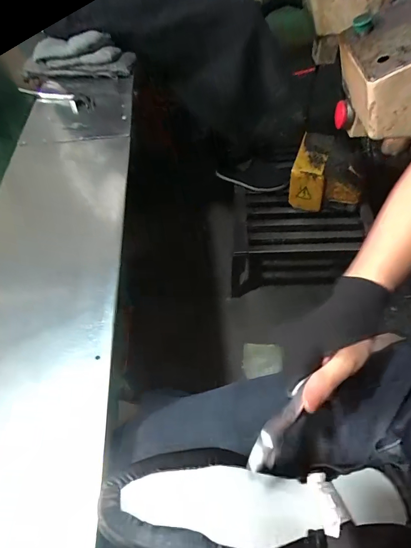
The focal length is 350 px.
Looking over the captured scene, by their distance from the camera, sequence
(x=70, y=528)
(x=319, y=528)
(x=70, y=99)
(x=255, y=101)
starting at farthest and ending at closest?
(x=255, y=101) → (x=70, y=99) → (x=70, y=528) → (x=319, y=528)

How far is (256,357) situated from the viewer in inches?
24.47

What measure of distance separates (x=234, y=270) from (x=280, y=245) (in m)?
0.184

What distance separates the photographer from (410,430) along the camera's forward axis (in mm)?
365

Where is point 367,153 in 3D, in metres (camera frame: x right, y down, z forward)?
(0.533, -0.398, 1.145)

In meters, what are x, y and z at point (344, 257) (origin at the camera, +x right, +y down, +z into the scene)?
(0.494, -0.060, 1.235)

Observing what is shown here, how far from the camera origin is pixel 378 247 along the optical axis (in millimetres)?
356

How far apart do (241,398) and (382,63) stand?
65.2 centimetres

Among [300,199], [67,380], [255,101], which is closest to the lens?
[67,380]

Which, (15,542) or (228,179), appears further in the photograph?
(228,179)

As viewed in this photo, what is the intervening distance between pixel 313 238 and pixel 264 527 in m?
0.897

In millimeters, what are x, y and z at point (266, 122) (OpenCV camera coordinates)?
(194, -483, 1110)

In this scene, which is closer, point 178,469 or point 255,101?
point 178,469

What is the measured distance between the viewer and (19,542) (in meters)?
0.327

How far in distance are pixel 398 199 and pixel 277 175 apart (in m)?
1.020

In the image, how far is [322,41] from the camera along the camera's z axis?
103.8cm

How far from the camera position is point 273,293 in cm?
131.8

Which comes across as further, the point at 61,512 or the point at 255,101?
the point at 255,101

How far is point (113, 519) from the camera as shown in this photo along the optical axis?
28.4cm

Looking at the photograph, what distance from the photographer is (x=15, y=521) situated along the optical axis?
337mm

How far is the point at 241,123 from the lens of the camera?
3.573 feet

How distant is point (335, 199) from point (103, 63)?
2.523 feet

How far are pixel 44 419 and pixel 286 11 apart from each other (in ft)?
5.472
